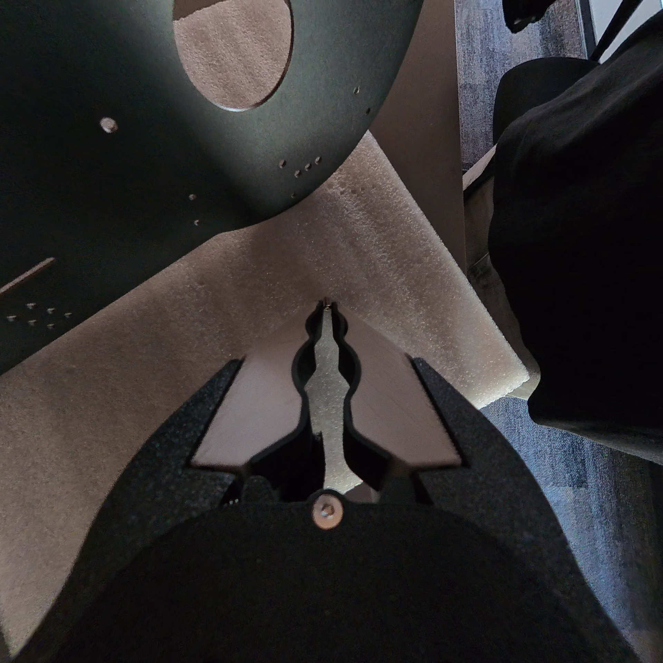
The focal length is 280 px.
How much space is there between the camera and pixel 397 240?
16.4 centimetres

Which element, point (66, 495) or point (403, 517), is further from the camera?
point (66, 495)

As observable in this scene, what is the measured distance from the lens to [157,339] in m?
0.15

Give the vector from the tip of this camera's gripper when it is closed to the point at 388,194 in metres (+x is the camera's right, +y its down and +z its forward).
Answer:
(0.035, -0.069, 0.016)

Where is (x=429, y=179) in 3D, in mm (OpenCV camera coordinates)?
(61, -95, 174)

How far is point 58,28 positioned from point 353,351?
0.369 feet

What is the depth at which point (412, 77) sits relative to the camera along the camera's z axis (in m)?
0.19

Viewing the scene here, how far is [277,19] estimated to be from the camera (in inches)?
7.51

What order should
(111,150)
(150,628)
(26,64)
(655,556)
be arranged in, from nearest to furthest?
1. (150,628)
2. (26,64)
3. (111,150)
4. (655,556)

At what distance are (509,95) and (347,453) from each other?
4.368 ft

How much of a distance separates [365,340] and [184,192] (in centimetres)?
10.1

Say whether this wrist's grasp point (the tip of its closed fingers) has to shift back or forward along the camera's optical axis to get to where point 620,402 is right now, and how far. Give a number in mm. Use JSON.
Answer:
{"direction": "forward", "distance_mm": 79}

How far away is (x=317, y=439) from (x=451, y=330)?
0.308ft

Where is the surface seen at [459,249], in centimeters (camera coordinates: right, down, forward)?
(7.7, -5.0, 16.7)

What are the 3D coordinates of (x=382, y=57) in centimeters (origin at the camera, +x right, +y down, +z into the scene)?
(2.2, -11.9, 12.1)

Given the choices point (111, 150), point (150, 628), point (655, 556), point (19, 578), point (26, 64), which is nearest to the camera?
point (150, 628)

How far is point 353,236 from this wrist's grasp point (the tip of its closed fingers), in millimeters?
45

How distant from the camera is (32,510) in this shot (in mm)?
137

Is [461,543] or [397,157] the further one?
[397,157]

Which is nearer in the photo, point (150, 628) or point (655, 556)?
point (150, 628)

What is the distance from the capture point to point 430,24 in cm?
19.4

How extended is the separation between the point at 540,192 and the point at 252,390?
0.32 m

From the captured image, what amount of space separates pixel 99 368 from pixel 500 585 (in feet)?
0.61

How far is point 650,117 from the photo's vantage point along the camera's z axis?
0.604ft

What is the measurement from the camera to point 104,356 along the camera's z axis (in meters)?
0.15

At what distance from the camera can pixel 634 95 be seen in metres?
0.19

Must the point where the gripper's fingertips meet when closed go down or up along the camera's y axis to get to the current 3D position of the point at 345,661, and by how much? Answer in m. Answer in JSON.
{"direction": "down", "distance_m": 0.058}
